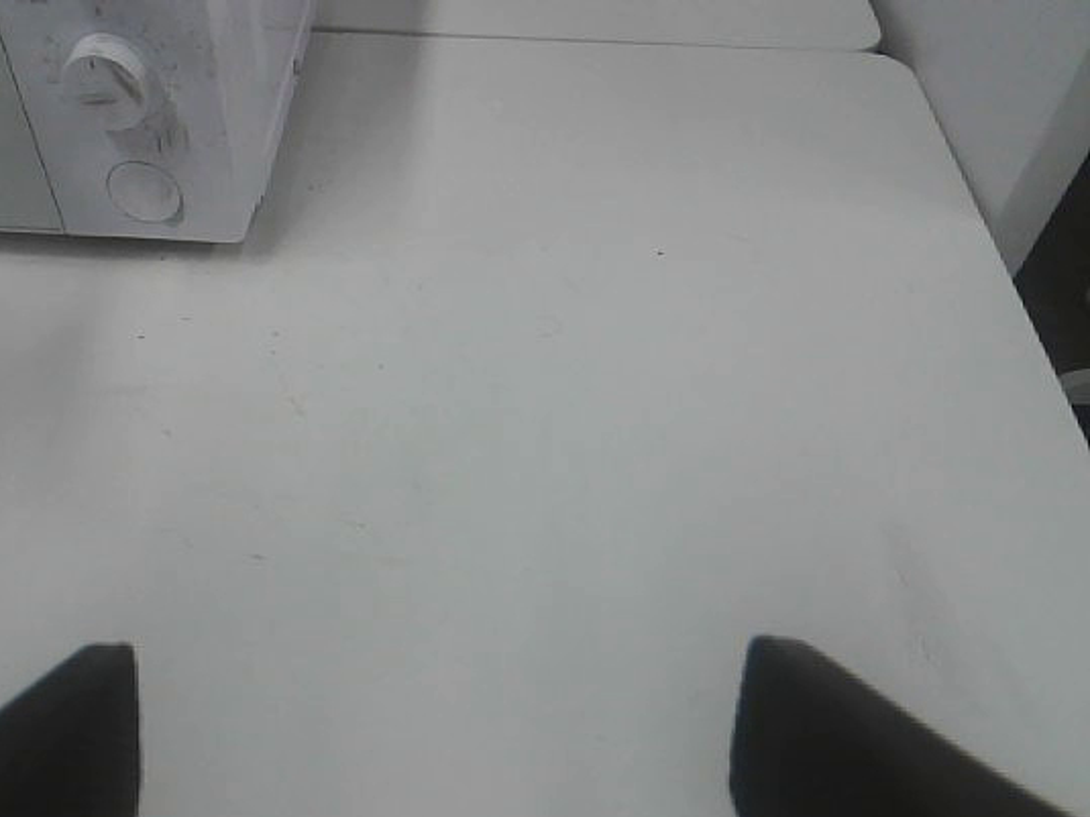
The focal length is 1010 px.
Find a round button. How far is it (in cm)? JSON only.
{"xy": [143, 188], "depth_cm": 49.9}
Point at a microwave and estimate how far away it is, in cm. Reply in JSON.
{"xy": [225, 123], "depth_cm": 47.0}
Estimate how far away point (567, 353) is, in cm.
50.0
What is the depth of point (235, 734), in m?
0.371
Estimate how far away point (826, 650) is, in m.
0.397
